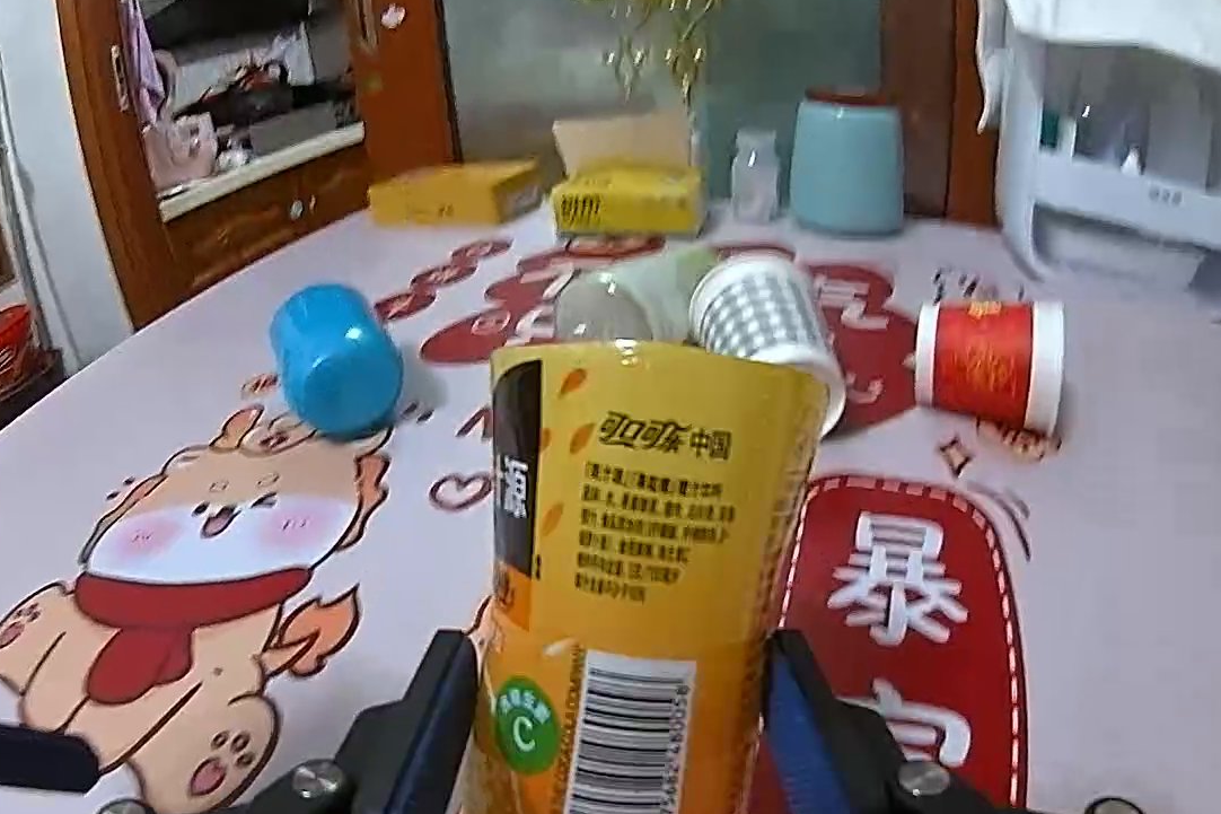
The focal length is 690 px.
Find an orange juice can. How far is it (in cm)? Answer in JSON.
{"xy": [649, 469], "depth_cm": 9.5}
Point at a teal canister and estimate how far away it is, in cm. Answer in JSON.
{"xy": [850, 132], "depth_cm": 53.3}
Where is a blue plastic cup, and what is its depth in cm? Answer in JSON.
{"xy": [335, 357], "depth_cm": 33.0}
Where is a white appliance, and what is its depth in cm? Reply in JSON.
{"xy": [1138, 97], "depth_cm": 38.9}
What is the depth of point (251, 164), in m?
1.384
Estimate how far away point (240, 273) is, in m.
0.656
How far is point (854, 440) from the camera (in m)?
0.325
